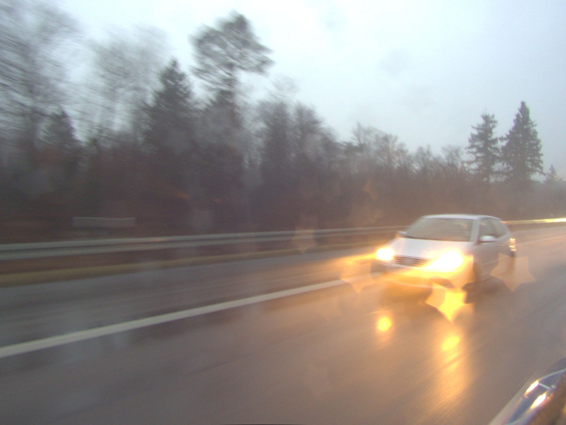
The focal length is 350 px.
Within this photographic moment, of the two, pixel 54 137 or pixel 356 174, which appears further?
pixel 356 174

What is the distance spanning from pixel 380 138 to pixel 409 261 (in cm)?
6937

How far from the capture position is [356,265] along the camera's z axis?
974 cm

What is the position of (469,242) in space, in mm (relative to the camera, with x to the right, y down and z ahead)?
(3384, 516, 6611)

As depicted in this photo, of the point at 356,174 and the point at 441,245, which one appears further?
the point at 356,174

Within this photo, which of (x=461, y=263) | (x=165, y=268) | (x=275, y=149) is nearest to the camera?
(x=461, y=263)

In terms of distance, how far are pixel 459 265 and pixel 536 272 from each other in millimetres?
3918

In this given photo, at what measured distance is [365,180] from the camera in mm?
79305

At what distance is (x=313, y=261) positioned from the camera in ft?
34.9

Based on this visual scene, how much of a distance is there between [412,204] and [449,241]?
47552 millimetres

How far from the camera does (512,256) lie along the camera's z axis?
7820 mm

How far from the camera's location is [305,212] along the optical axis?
30.9 metres

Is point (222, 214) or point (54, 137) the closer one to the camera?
point (222, 214)

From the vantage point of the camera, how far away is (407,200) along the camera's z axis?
2050 inches

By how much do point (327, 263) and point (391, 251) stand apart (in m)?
2.84

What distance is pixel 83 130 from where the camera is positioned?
113ft

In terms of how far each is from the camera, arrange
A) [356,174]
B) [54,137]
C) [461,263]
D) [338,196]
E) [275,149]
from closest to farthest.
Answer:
[461,263] → [54,137] → [275,149] → [338,196] → [356,174]

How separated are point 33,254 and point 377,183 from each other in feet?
230

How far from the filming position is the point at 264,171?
3644cm

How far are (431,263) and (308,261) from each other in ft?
14.6

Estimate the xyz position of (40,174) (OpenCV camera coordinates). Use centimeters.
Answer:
(-2056, -312, 2864)

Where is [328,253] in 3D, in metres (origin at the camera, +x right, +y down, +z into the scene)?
(1.59, 1.38, 12.55)

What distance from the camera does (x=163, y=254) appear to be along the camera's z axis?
13.5 metres
